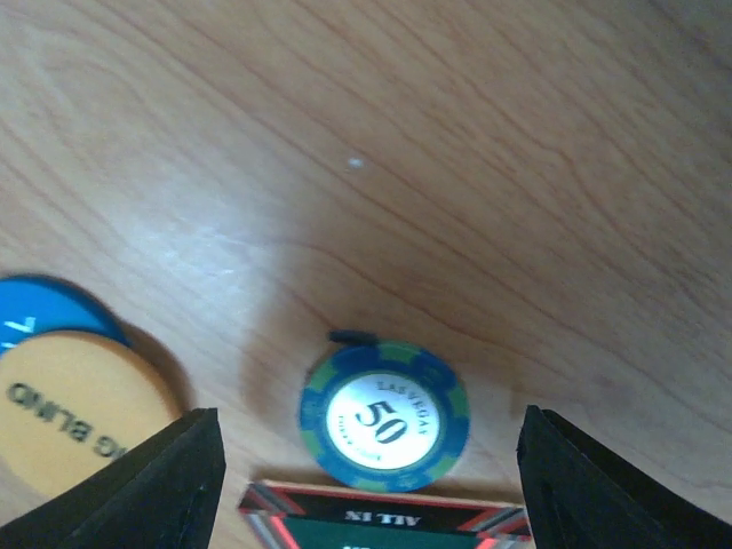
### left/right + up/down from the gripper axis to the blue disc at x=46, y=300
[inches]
left 3.0 inches and up 0.9 inches

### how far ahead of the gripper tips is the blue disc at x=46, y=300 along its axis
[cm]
about 1.7 centimeters

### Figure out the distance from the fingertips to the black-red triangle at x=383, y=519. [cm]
about 3.2 centimeters

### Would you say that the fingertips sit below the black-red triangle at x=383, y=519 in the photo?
no

